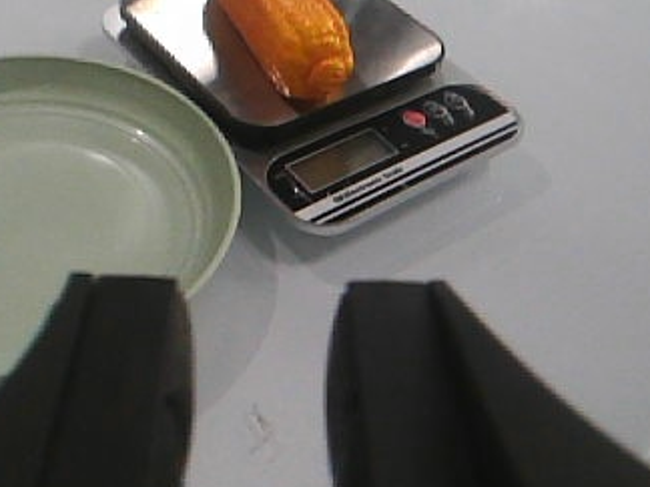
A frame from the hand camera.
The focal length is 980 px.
Relative to the camera, the spot at (630, 435) sits at a depth of 41 cm.
The camera sees the spot at (233, 327) at a depth of 42 cm.
Straight-line distance, the spot at (518, 345) to the spot at (630, 435): 6 cm.
The segment joining the spot at (233, 327) and the spot at (490, 305) has a length of 12 cm.
Given the spot at (518, 345) and the spot at (141, 425), the farther one from the lens is the spot at (518, 345).
